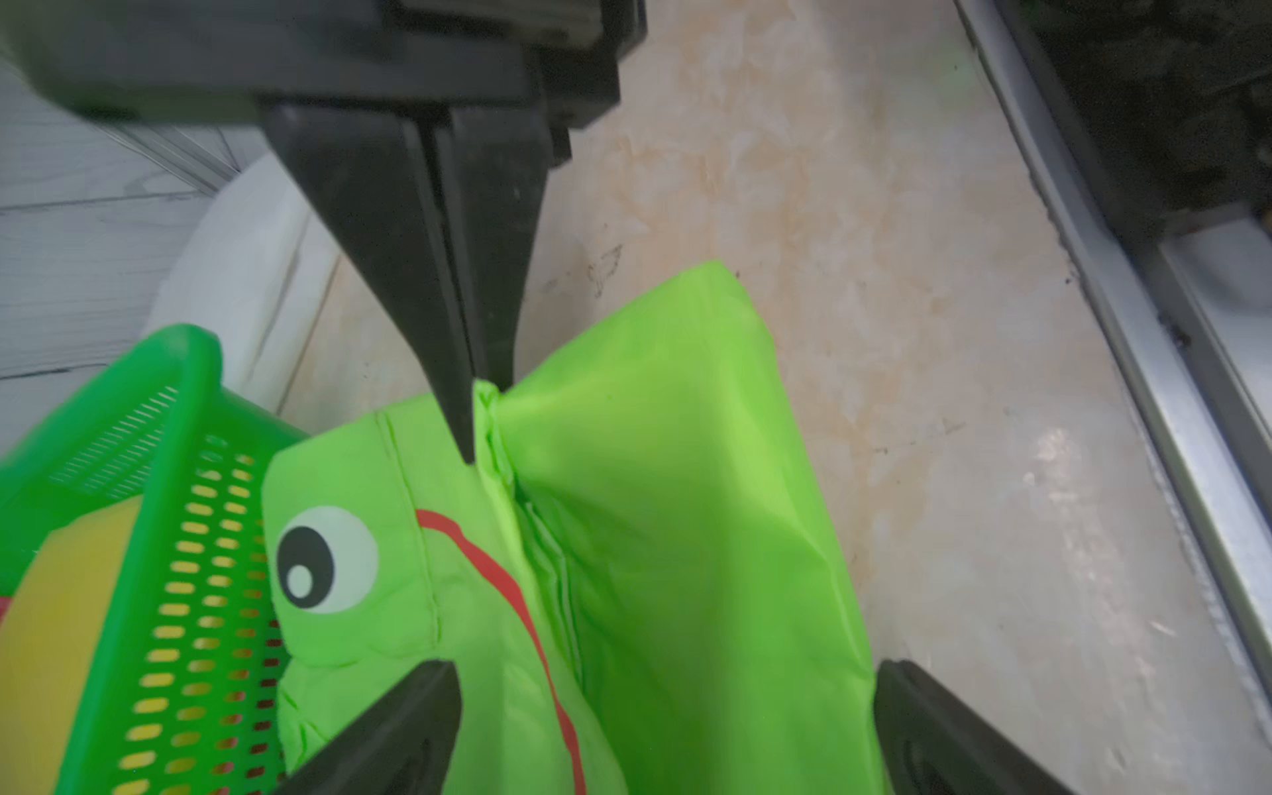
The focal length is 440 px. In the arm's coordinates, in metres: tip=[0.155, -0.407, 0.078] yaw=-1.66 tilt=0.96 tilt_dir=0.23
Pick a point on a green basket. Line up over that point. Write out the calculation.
Green basket: at (174, 719)
Going straight down, the gripper lands at: (729, 653)
Gap right in the image ≈ -0.197 m
Gap up in the image ≈ -0.021 m
Image right, in the arm's axes = (cos(yaw), sin(yaw)) = (cos(-1.66), sin(-1.66)) = (-0.089, -0.996)
Image up, in the arm's axes = (-sin(yaw), cos(yaw)) = (0.996, -0.089)
Move = gap right × image right + gap up × image up = -0.197 × (-0.089, -0.996) + (-0.021) × (0.996, -0.089) = (-0.003, 0.198) m
Target = tip + move = (0.155, -0.407) + (-0.003, 0.198) = (0.152, -0.209) m
Length of the move = √((-0.003)² + 0.198²) = 0.198 m
Lined up before the move (within 0.02 m)? 0.198 ≥ 0.02, so no
